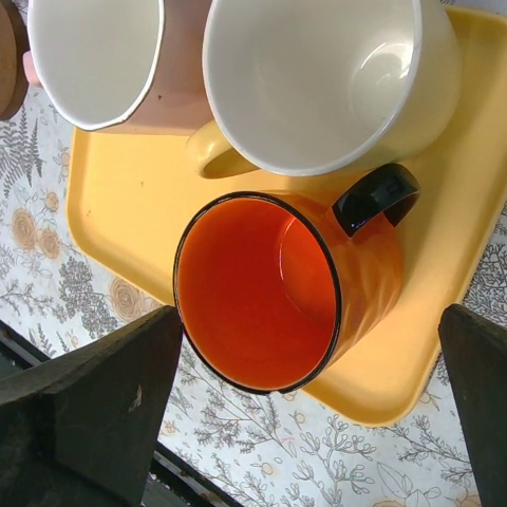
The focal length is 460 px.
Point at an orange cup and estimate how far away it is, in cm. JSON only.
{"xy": [287, 261], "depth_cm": 27.4}
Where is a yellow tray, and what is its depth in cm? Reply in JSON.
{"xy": [138, 192], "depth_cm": 33.8}
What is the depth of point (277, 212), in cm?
24.4
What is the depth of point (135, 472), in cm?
11.1
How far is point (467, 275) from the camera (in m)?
0.227
